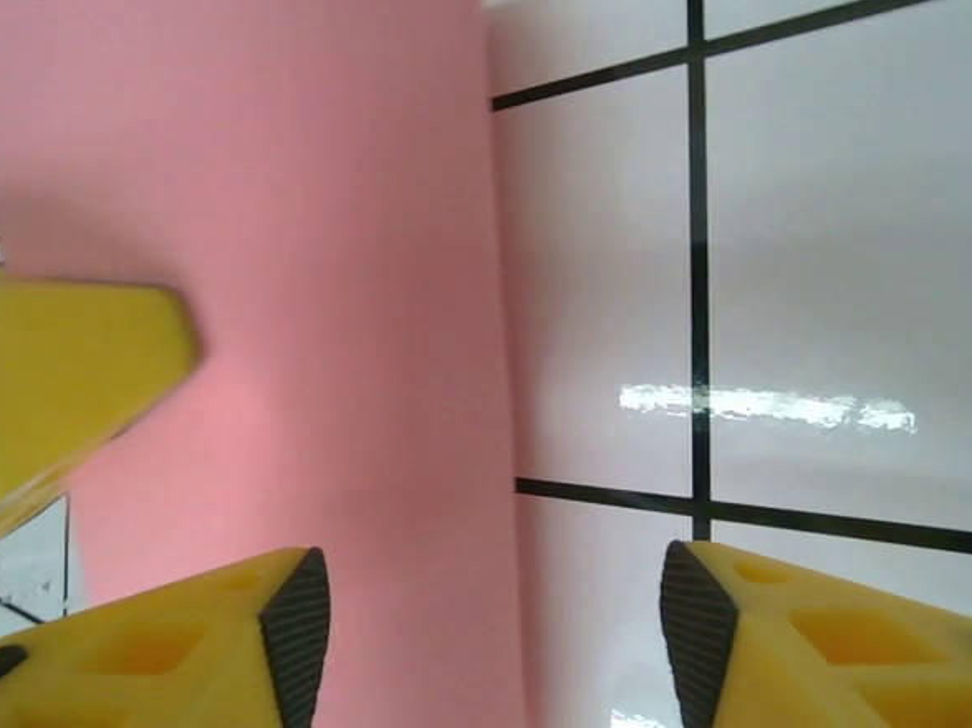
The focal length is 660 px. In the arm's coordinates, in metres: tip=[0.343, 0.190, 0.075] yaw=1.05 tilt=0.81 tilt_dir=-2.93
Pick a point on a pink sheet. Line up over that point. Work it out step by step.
Pink sheet: at (240, 119)
Going straight down, the gripper lands at: (661, 513)
Offset right in the image: about -0.041 m
Offset up in the image: about 0.073 m
Image right, in the arm's axes = (cos(yaw), sin(yaw)) = (cos(1.05), sin(1.05)) = (0.498, 0.867)
Image up, in the arm's axes = (-sin(yaw), cos(yaw)) = (-0.867, 0.498)
Move = offset right * image right + offset up * image up = -0.041 * (0.498, 0.867) + 0.073 * (-0.867, 0.498) = (-0.084, 0.001) m
Target = tip + move = (0.343, 0.190) + (-0.084, 0.001) = (0.259, 0.191) m
Length of the move = sqrt((-0.084)^2 + 0.001^2) = 0.084 m
Lined up to begin with (within 0.02 m)? 0.084 >= 0.02, so no
